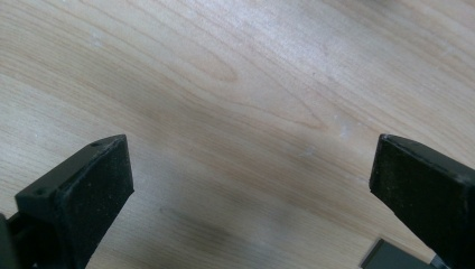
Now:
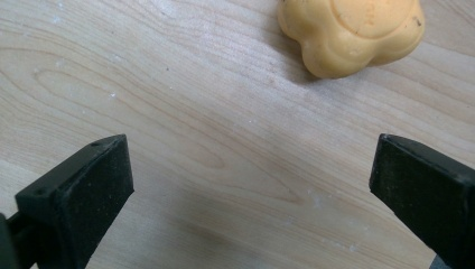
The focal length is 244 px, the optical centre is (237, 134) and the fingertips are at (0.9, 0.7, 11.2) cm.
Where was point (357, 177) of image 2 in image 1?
[393, 103]
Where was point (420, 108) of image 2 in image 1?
out of view
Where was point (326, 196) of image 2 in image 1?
[354, 124]
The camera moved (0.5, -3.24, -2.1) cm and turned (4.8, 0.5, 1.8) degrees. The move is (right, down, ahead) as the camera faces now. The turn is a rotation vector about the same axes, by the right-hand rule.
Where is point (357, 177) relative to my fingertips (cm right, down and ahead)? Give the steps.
Same point in image 1: (393, 103)
Lens distortion: small
Without the rotation = (393, 103) rotated by (-4.8, -0.5, -1.8) degrees = (388, 119)
Parallax in y = 119 - 177 = -58 px
Pixels from centre = 119 - 134 = -15 px
Depth = (focal length * move down - pixels from centre * move ahead) / parallax = (244 * (-3.24) - (-15) * (-2.1)) / (-58) = (-790.56 - 31.5) / (-58) = -822.06 / (-58) = 14.2 cm
Right of the camera = (x - centre x) * depth / focal length = (357 - 237) * 14.2 / 244 = 7.0 cm
Down from the camera = (y - centre y) * depth / focal length = (177 - 134) * 14.2 / 244 = 2.5 cm
From the fingertips = (right, down, depth) - fingertips = (7.0, 2.5, 14.2) - (0.9, 0.7, 11.2) = (6.1, 1.8, 3.0) cm
Between the fingers? no
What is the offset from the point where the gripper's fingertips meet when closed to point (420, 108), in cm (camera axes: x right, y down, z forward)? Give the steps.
Same point in image 1: out of view, so can't triangulate
Depth by eye: about 14.1 cm
Right of the camera = (x - centre x) * depth / focal length = (420 - 237) * 14.1 / 244 = 10.6 cm
Down from the camera = (y - centre y) * depth / focal length = (108 - 134) * 14.1 / 244 = -1.5 cm
From the fingertips = (right, down, depth) - fingertips = (10.6, -1.5, 14.1) - (0.9, 0.7, 11.2) = (9.7, -2.2, 2.9) cm
Between the fingers? no
